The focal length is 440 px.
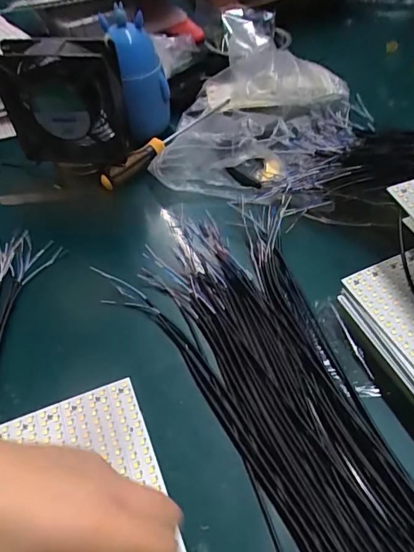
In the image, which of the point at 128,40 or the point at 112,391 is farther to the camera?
the point at 128,40

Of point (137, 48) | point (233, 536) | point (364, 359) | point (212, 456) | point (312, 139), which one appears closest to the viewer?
point (233, 536)

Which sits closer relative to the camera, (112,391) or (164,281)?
(112,391)

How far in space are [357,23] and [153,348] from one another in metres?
0.671

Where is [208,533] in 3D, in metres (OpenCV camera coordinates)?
(0.001, 0.168, 0.284)

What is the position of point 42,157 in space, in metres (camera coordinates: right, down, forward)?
(-0.188, -0.136, 0.498)

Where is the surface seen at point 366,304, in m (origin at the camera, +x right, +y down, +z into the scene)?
(0.127, 0.023, 0.345)

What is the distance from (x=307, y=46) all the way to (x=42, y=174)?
499 millimetres

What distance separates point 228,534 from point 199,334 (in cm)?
15.0

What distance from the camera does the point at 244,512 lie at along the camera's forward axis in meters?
0.288

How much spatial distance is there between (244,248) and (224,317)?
0.083 metres

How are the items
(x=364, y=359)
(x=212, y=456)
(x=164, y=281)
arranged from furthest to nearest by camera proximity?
(x=164, y=281)
(x=364, y=359)
(x=212, y=456)

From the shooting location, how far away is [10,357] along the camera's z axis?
372mm

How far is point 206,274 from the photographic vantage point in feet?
1.338

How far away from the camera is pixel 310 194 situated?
0.444 m

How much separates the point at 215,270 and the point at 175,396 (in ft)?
0.410

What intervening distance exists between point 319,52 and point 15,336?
67.6 centimetres

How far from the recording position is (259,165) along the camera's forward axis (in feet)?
1.687

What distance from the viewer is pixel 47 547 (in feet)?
0.647

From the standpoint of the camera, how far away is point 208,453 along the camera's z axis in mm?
313

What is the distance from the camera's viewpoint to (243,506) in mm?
290

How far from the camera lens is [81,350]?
1.245 feet
